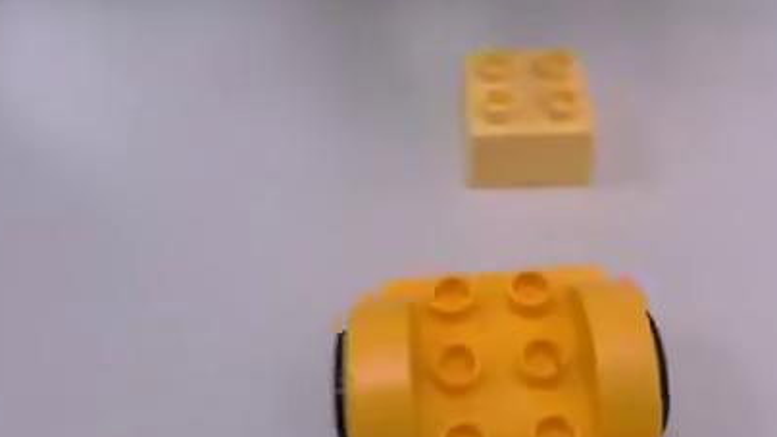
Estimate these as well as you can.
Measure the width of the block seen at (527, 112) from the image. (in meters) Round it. 0.03 m
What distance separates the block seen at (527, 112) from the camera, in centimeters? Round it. 19 cm
